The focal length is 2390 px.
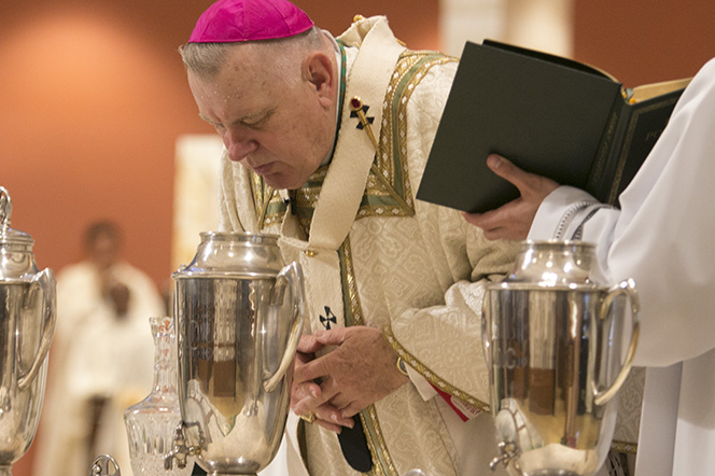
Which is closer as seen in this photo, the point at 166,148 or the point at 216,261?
the point at 216,261

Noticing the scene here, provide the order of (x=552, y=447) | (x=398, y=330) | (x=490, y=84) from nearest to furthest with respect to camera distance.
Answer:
(x=552, y=447)
(x=490, y=84)
(x=398, y=330)

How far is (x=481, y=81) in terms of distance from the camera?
13.4ft

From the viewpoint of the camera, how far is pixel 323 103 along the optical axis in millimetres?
5397

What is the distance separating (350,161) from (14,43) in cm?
1441

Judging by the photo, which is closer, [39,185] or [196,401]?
[196,401]

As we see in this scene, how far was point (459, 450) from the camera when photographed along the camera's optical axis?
5.28 m

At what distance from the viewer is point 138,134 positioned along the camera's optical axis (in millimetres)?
19547

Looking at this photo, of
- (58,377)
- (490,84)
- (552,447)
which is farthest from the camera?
(58,377)

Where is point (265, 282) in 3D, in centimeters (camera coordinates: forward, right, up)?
(375, -14, -7)

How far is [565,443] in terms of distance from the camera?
126 inches

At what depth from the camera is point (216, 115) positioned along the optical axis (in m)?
5.15

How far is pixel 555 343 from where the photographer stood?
3184 millimetres

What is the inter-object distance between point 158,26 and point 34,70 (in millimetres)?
1091

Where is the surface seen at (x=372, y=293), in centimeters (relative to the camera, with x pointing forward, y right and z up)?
(549, 3, -13)

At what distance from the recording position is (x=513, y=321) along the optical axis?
10.6 feet

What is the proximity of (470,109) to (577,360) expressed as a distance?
3.42 feet

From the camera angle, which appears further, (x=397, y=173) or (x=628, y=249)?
(x=397, y=173)

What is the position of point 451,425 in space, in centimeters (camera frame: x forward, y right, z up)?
(532, 21, -42)

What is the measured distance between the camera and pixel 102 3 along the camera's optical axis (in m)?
19.4

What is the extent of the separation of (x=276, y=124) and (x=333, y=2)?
1395 cm

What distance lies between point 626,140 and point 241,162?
1340mm

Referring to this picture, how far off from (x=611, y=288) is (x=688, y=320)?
31 cm
